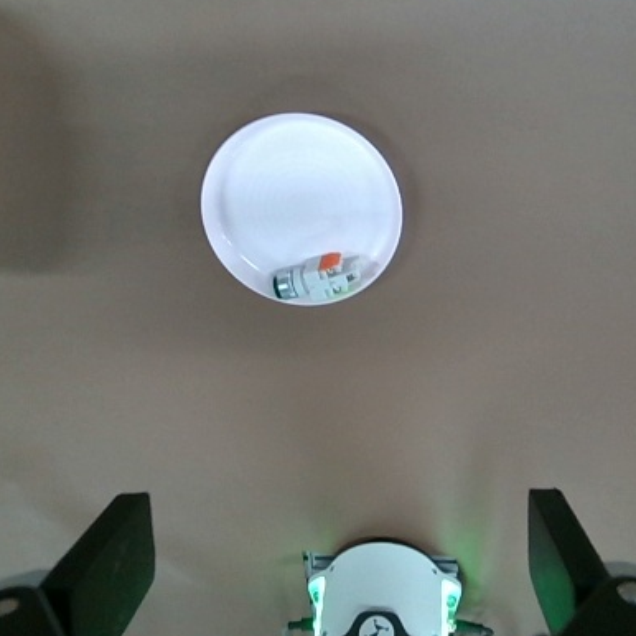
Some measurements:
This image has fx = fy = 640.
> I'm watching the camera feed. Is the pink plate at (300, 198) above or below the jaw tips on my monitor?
above
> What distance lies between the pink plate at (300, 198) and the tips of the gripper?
17.6 in
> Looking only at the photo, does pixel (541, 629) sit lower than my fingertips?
yes
